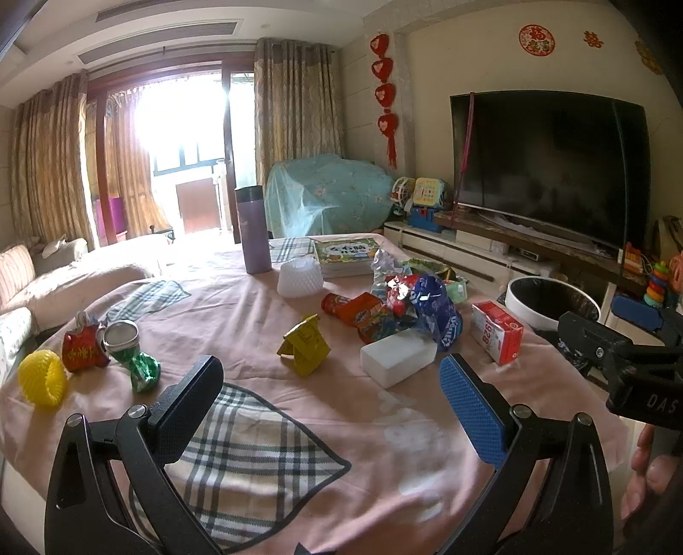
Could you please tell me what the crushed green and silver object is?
It is a crushed drinks can.
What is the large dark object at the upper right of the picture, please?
A television.
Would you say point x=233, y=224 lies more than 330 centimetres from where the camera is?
No.
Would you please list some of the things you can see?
I can see a tall purple bottle, a book, crumpled wrappers, a white block, a crushed can, a yellow foam net, a bin, a television and curtains.
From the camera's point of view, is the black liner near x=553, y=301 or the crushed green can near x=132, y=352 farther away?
The black liner.
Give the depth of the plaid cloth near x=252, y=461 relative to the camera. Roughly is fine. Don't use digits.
Eighteen centimetres.
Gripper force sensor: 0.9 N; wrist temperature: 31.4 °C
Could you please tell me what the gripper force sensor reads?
The gripper force sensor reads 0.9 N.
